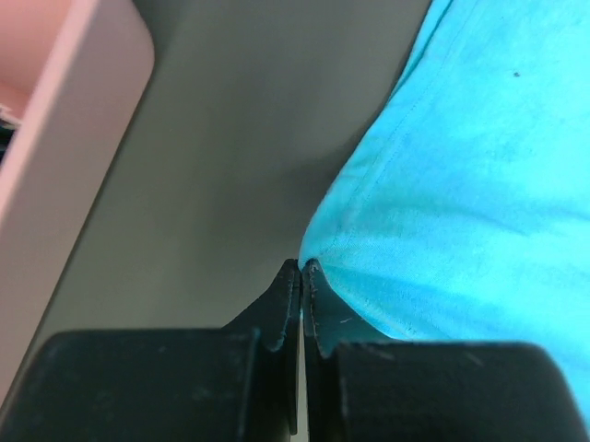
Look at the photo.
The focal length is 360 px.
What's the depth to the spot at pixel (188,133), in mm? Approx. 176 mm.
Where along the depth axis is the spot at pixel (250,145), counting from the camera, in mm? Approx. 180 mm.
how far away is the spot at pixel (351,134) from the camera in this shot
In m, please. Approx. 0.185 m.
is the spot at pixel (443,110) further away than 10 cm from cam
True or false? True.
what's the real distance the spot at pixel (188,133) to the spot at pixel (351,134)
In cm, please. Approx. 8.2 cm.
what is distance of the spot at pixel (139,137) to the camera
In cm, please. Approx. 17.4 cm.
